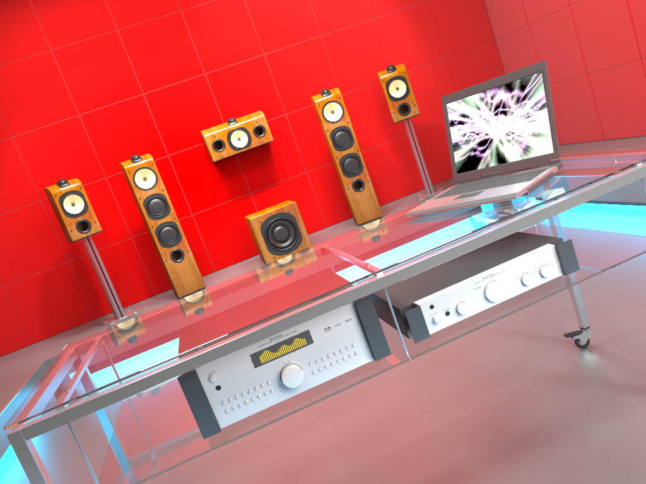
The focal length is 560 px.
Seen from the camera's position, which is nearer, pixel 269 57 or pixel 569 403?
pixel 569 403

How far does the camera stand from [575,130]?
440 cm

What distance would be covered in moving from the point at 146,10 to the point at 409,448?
384cm

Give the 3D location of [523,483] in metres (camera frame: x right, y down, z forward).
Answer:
(0.51, 0.61, 1.42)

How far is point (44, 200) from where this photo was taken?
422 centimetres

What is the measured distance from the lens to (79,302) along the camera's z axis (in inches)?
171

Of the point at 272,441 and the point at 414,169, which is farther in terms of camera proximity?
the point at 414,169

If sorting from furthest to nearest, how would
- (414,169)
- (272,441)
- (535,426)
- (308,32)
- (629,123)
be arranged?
(414,169) > (308,32) > (629,123) > (272,441) > (535,426)

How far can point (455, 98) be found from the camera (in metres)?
1.69

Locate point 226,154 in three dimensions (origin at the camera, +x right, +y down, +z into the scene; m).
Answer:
(-0.74, -0.67, 4.28)

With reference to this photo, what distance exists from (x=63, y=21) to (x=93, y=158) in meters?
1.01

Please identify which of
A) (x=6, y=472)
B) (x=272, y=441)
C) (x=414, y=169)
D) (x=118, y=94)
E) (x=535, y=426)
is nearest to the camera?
(x=535, y=426)

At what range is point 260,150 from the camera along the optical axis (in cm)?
456

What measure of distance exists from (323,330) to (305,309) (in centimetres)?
9

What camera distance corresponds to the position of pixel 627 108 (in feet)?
12.6

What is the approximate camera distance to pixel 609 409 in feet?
5.19

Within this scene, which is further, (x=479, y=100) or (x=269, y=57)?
(x=269, y=57)

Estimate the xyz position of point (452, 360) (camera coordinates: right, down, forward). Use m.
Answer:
(0.51, 0.47, 2.19)

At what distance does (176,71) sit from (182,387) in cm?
371

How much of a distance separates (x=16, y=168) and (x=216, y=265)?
164 centimetres

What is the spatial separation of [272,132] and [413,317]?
11.7ft

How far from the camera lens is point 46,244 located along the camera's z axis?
426cm

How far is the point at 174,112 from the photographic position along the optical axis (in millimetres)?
4377
